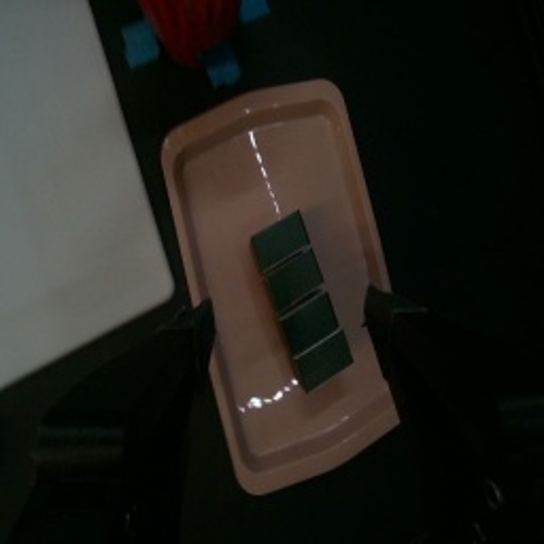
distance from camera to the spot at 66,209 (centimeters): 25
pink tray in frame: true
